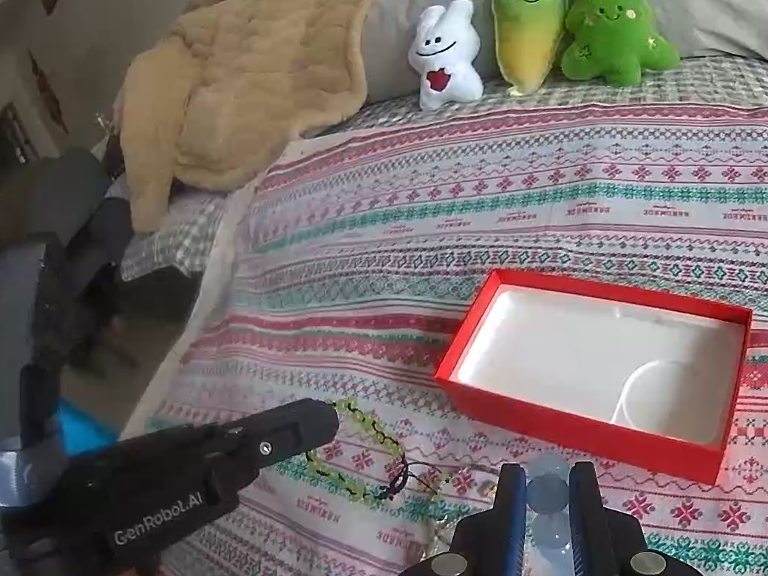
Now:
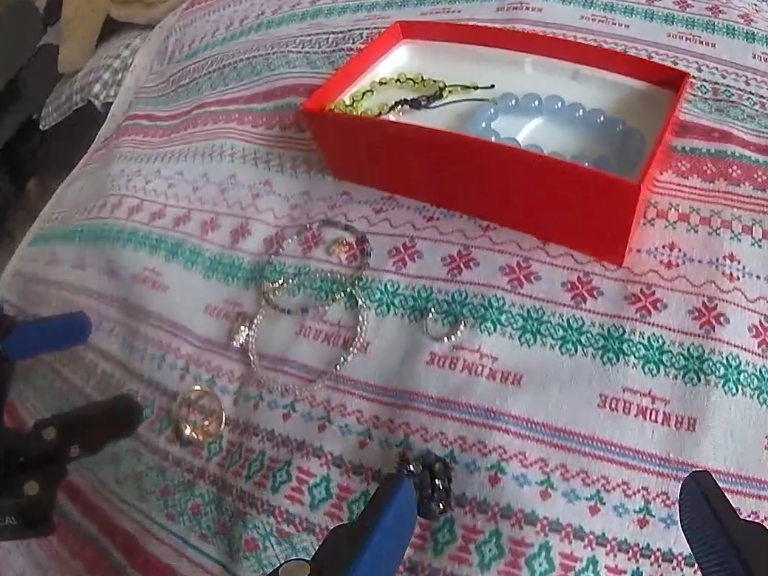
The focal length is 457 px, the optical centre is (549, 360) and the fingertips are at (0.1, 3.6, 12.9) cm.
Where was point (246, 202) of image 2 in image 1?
[392, 440]
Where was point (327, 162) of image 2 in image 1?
[462, 410]
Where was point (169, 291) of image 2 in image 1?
[340, 520]
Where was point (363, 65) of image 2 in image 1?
[474, 320]
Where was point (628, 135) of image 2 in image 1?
[710, 386]
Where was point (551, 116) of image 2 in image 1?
[645, 372]
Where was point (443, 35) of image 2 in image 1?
[537, 283]
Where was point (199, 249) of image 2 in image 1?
[359, 483]
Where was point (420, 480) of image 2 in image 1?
out of view
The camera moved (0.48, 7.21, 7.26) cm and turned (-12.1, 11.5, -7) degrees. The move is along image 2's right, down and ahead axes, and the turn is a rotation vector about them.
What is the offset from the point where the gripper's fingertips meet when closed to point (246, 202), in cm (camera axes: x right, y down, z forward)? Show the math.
Match in image 1: (392, 440)
Lens distortion: too large to triangulate
Depth ≈ 22.2 cm
Right of the camera ≈ -18.5 cm
Down from the camera ≈ -9.7 cm
Offset = (right, down, depth) - fingertips = (-18.5, -9.7, 22.2) - (0.1, 3.6, 12.9) = (-18.6, -13.3, 9.3) cm
Between the fingers? no
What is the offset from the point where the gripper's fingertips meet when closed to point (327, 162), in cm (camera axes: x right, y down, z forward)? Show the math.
Match in image 1: (462, 410)
Lens distortion: too large to triangulate
Depth ≈ 22.1 cm
Right of the camera ≈ -12.6 cm
Down from the camera ≈ -11.3 cm
Offset = (right, down, depth) - fingertips = (-12.6, -11.3, 22.1) - (0.1, 3.6, 12.9) = (-12.7, -14.9, 9.2) cm
Between the fingers? no
